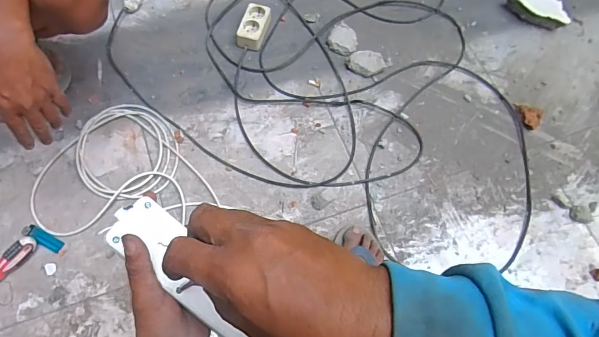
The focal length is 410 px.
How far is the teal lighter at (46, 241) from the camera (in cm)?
75.3
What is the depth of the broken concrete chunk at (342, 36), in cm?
96.2
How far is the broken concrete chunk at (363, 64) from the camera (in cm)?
93.1
